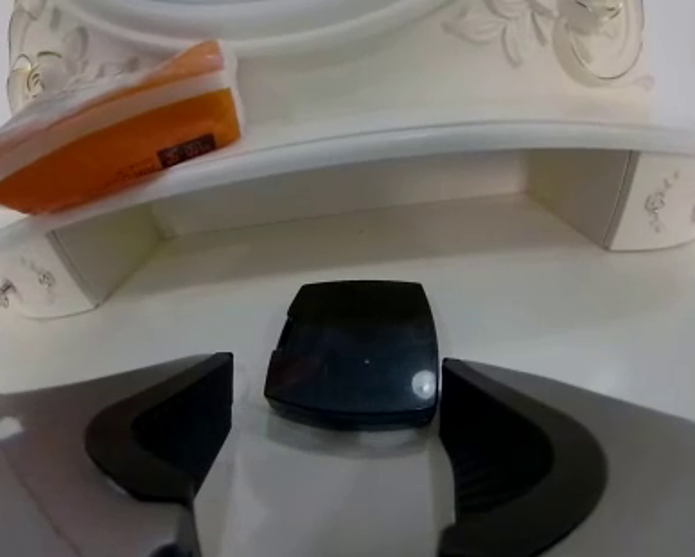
What's the depth of the black compact case at (354, 354) in this frame? Reply in plain English.
Its depth is about 10.5 centimeters.
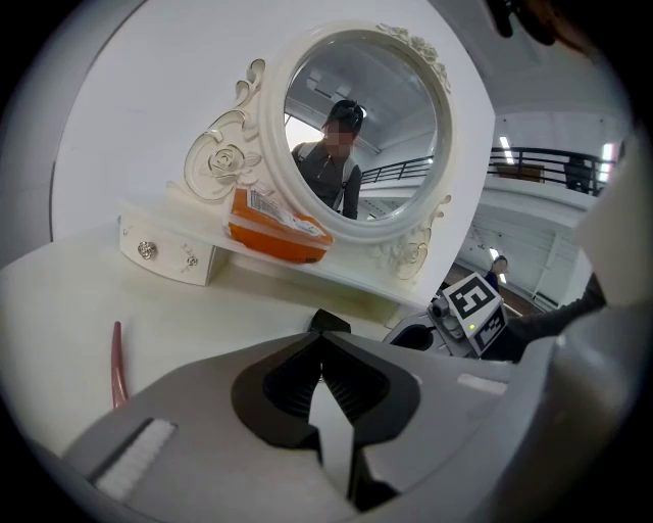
What's the depth of the spot at pixel (462, 265) in this frame? Reply in plain English.
Its depth is about 393.5 centimeters.
